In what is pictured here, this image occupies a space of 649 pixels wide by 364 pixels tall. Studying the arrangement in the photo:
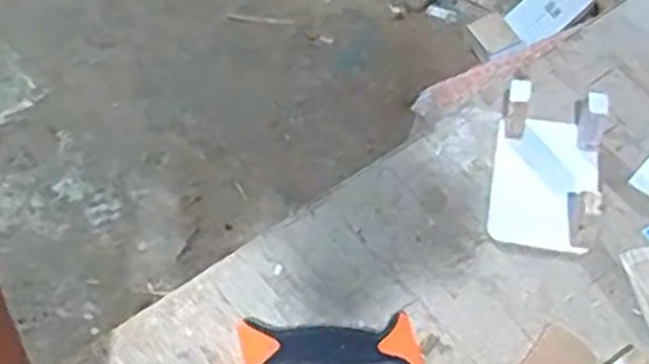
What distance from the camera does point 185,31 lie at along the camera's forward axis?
176.7cm

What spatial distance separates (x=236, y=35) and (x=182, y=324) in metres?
1.230

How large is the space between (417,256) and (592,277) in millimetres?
129

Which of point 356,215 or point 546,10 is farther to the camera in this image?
point 546,10

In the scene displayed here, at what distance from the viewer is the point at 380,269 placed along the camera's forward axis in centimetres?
60.5

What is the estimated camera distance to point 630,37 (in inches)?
28.51

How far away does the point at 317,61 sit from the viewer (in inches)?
67.15

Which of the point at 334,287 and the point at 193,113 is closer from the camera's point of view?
the point at 334,287

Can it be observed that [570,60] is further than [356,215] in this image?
Yes

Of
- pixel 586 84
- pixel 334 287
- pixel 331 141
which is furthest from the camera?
pixel 331 141

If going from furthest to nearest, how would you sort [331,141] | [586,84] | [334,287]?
[331,141], [586,84], [334,287]

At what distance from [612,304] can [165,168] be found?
109.6 centimetres

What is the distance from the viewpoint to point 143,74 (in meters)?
1.688

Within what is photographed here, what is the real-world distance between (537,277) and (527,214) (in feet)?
0.250

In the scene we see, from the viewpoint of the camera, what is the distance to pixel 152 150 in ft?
5.116

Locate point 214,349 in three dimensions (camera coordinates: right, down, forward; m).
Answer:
(-0.074, 0.114, 0.574)

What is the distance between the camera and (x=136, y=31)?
5.796 ft

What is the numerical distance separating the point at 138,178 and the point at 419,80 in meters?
0.585

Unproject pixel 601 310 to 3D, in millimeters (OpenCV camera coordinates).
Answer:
(197, 92, 570)

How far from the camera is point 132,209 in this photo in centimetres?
149.9

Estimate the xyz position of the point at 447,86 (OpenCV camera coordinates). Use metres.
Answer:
(0.122, -0.094, 0.802)

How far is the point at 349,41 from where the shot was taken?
173.8 cm

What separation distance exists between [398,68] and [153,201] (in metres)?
0.559
